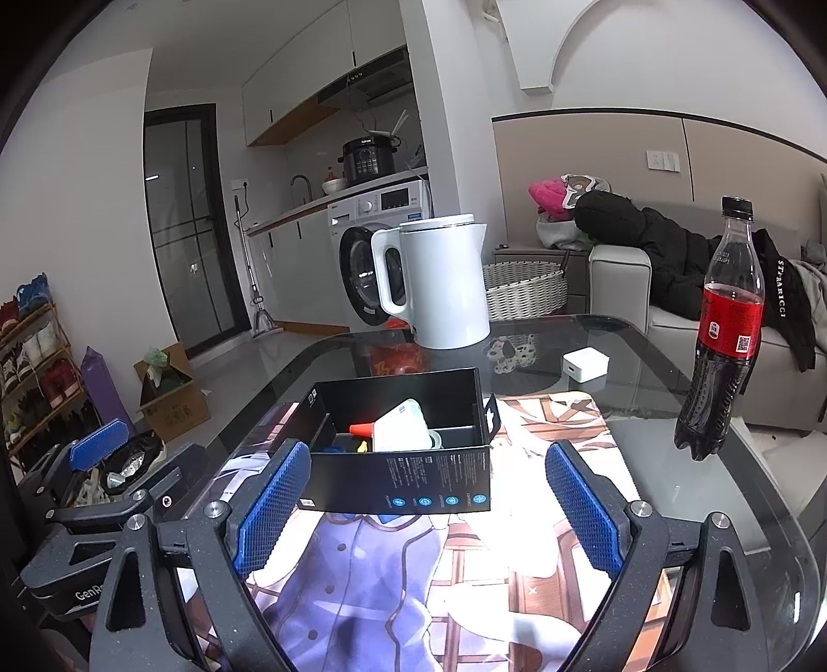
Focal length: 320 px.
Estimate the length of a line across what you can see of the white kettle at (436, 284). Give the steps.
Real size ≈ 19.6 cm
Edge pixels: (379, 292), (483, 278)
Size in the image = √((483 − 379)² + (292 − 278)²) = 105 px
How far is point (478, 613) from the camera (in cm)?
15.6
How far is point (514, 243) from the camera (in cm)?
155.4
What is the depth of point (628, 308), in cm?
77.5
